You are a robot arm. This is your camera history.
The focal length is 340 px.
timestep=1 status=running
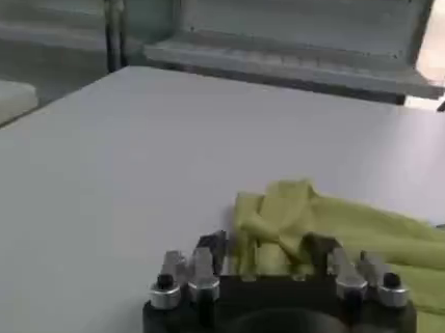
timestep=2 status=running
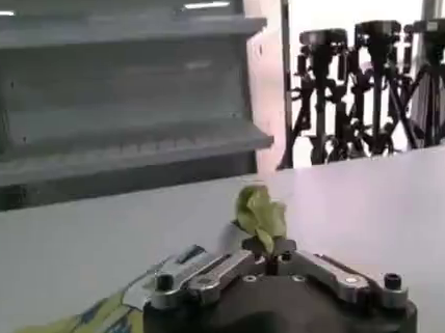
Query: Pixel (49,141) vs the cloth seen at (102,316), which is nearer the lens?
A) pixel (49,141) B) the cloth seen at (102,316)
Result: B)
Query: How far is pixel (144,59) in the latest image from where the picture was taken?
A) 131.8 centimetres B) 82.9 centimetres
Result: A)
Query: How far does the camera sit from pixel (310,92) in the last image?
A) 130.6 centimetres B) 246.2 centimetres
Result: A)
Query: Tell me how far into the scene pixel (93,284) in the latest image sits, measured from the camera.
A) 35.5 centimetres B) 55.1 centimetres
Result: A)
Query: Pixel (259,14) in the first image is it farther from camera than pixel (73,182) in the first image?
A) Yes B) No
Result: A)
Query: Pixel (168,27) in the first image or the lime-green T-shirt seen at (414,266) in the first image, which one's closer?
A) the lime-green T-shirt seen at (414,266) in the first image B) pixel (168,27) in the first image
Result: A)
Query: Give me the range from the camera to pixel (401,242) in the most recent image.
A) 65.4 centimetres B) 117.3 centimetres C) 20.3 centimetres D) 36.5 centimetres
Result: D)
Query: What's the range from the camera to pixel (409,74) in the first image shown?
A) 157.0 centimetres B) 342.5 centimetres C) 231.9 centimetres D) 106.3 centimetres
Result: D)
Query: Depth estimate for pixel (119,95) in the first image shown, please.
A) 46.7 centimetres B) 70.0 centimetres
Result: A)
